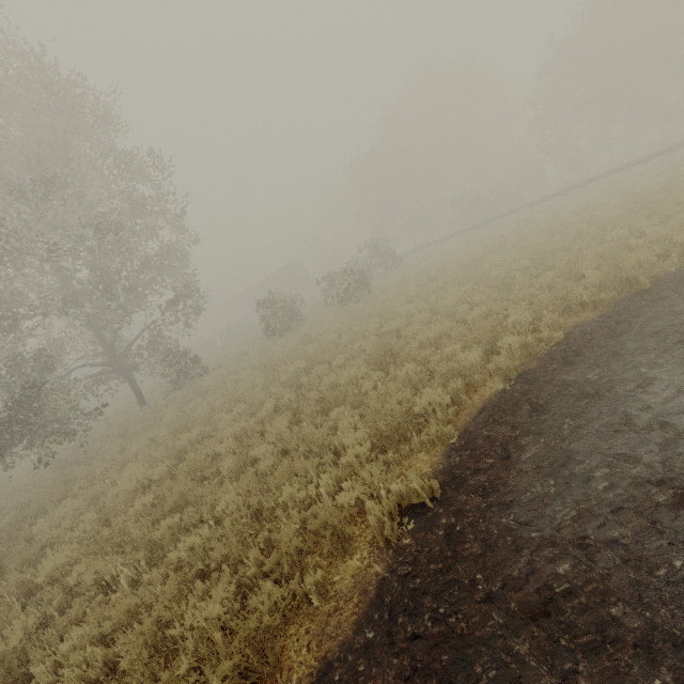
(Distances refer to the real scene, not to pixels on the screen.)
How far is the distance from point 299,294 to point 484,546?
2926cm

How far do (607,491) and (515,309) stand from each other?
5205 millimetres

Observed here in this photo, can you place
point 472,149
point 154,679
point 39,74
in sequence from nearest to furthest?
point 154,679 < point 39,74 < point 472,149

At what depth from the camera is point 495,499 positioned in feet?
13.2

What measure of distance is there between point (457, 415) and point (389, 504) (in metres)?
2.30

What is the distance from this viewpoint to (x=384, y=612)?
3367 mm

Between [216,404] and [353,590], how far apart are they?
34.0 feet

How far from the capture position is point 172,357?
20.0 meters

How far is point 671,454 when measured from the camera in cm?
359

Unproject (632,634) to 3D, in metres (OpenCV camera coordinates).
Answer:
(2.10, 2.11, 2.47)

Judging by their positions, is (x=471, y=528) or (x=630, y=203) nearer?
(x=471, y=528)

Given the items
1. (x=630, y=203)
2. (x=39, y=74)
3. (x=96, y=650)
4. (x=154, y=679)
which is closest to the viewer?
(x=154, y=679)

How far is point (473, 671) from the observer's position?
2.66 m

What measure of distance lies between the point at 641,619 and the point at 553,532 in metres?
0.88

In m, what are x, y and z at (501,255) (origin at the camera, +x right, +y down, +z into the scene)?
(6.49, -3.49, 13.89)

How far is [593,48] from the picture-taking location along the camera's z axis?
2522 cm

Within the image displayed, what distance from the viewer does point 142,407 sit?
61.1 ft

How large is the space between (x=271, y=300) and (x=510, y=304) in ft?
54.8

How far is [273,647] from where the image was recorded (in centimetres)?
353

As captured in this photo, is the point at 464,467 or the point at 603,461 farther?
the point at 464,467

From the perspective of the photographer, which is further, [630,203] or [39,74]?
[39,74]

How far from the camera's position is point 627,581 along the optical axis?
2762 mm
